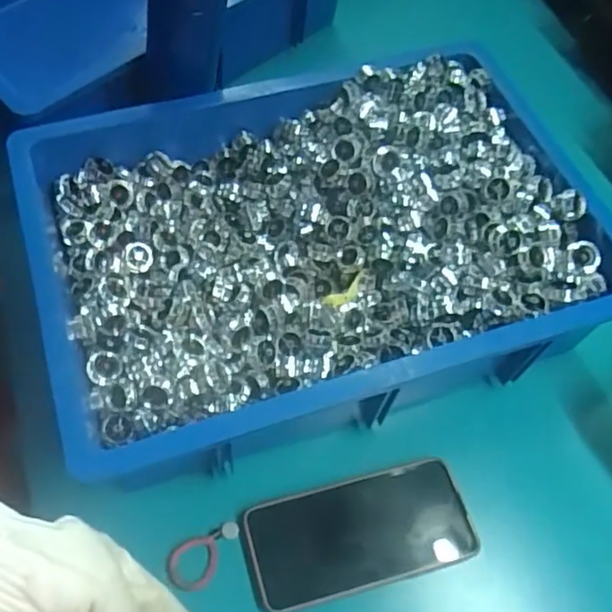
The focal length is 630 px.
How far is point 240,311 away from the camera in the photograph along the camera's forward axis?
48.9 centimetres

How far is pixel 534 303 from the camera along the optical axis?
1.664 feet

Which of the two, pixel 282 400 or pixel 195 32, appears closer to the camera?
pixel 282 400

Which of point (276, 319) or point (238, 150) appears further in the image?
point (238, 150)

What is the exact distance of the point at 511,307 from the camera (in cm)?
50.1

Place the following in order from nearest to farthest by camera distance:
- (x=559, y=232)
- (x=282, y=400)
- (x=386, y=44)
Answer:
1. (x=282, y=400)
2. (x=559, y=232)
3. (x=386, y=44)

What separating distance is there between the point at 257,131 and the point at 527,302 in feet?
0.990

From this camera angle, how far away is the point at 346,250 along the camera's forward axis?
1.864ft

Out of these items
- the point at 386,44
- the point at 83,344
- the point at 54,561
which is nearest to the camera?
the point at 54,561

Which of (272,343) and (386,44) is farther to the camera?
(386,44)

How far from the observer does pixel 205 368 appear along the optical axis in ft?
1.477

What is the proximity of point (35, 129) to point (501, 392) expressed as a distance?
18.60 inches

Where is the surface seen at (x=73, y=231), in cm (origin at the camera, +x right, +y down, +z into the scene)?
(-20.3, -6.5, 54.5)

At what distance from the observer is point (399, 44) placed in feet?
2.916

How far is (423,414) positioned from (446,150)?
24.0 cm

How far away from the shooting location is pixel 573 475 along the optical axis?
585 millimetres

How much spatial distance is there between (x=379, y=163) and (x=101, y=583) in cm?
40.8

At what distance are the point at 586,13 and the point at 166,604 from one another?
35.75 inches

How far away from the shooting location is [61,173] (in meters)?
0.560

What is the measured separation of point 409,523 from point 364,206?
0.273 meters

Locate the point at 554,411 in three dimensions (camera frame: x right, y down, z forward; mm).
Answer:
(229, 98, 596)

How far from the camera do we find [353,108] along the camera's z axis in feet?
2.001

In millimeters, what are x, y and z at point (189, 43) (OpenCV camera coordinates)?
(-104, -235, 570)
